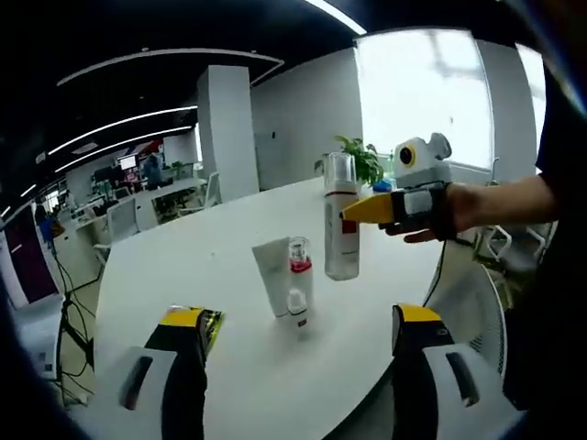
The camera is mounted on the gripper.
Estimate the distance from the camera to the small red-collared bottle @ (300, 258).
Roughly 0.322 meters.
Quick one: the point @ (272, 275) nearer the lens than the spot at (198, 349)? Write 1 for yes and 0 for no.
0
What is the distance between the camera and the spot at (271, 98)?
Roughly 3.169 meters.
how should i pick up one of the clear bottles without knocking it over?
grip it gently around the middle and lift straight up
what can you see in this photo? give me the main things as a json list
["table", "bottles", "packet", "green plant", "person's arm", "hand-held gripper", "chairs", "pillar", "windows", "ceiling lights"]
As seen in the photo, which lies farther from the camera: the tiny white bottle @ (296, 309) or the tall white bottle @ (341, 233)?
The tiny white bottle.
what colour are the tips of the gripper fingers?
yellow
